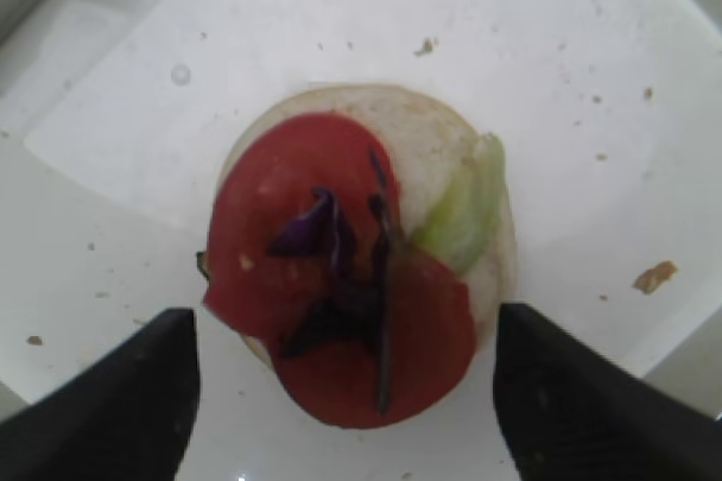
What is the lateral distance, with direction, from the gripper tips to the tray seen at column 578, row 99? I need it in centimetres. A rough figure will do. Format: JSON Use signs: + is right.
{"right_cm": 7}
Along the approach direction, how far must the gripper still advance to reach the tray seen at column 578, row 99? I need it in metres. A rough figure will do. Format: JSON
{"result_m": 0.07}
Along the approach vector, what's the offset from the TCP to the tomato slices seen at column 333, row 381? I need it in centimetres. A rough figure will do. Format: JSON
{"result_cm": 3}
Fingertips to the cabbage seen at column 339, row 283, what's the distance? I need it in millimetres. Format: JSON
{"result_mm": 35}
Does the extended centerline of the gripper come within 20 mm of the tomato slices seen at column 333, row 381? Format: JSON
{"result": false}
